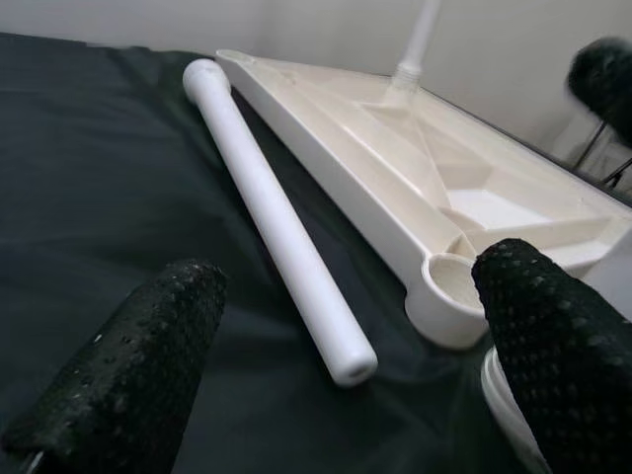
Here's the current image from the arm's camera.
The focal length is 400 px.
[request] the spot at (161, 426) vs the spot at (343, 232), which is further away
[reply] the spot at (343, 232)
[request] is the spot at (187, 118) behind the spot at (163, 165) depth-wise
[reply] yes
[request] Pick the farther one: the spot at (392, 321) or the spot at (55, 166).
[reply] the spot at (55, 166)
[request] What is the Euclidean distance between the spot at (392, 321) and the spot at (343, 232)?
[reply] 8.2cm
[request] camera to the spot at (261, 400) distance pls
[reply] 17.8cm
